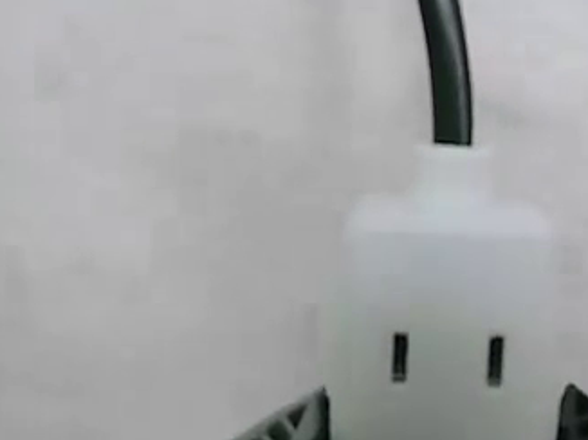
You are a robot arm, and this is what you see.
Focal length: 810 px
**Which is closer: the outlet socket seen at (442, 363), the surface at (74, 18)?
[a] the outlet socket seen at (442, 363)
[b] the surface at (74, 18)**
a

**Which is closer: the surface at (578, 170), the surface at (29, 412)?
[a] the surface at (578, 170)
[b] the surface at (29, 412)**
a

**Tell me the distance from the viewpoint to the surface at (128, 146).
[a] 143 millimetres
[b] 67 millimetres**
a

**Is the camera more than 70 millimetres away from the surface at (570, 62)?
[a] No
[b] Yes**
b

